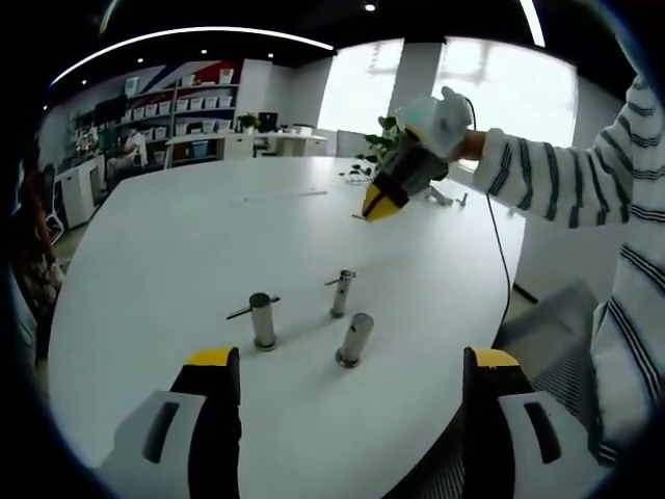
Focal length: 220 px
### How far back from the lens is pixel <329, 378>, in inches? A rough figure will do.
Maybe 8 in.

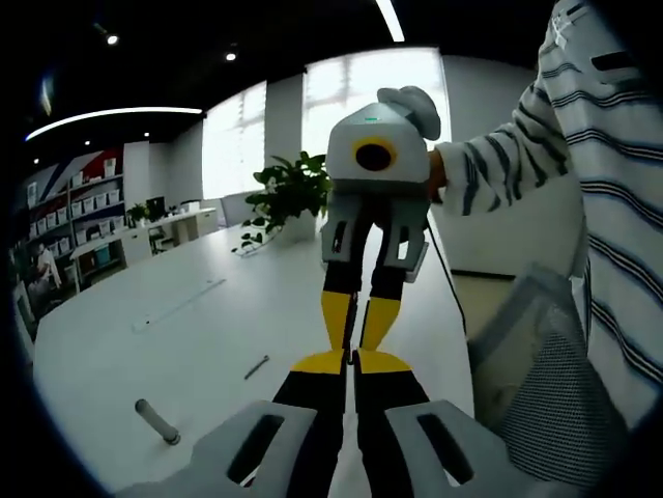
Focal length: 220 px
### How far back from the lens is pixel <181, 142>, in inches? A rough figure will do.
Maybe 132 in.

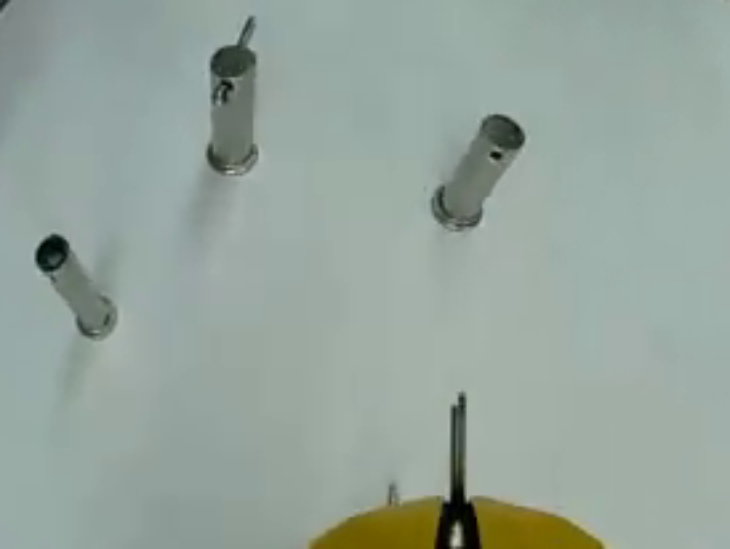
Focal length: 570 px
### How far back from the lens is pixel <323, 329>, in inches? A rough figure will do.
Maybe 9 in.

